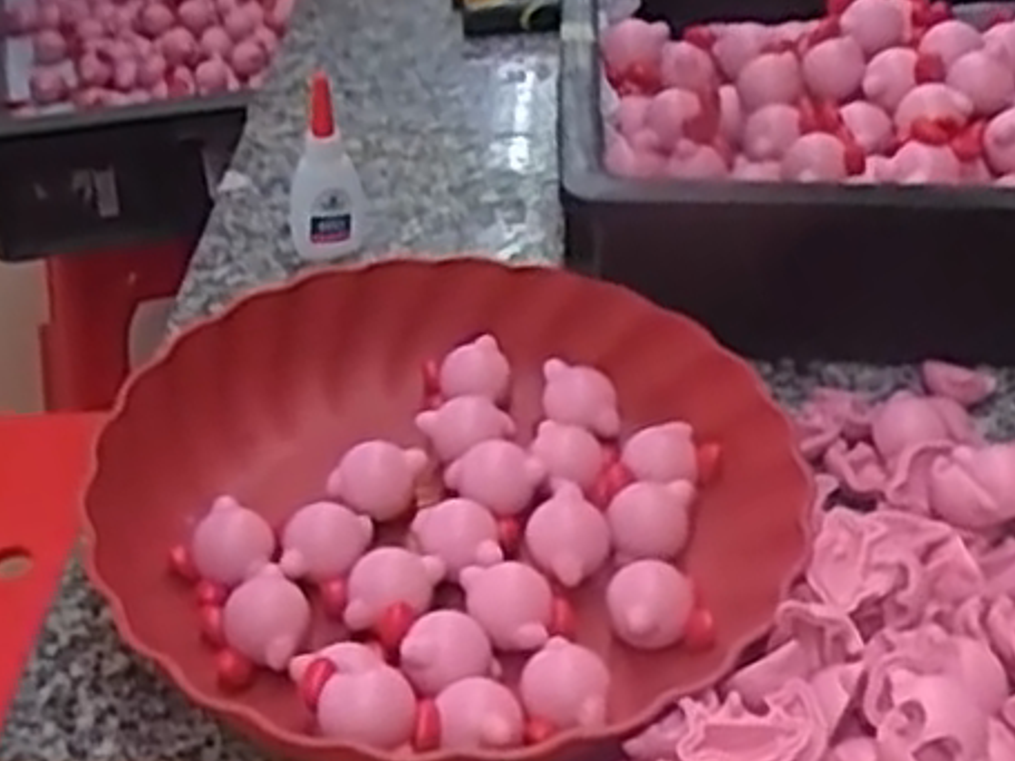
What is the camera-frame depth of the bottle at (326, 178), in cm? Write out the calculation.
Edges: (323, 71), (322, 261)
Actual span across the line of sight ≈ 8.8 cm
Span in pixels = √((323 - 322)² + (261 - 71)²) = 190 px
Focal length ≈ 1450 px
Depth = focal length × actual span / span in pixels = 1450 × 8.8 / 190 = 67.2 cm
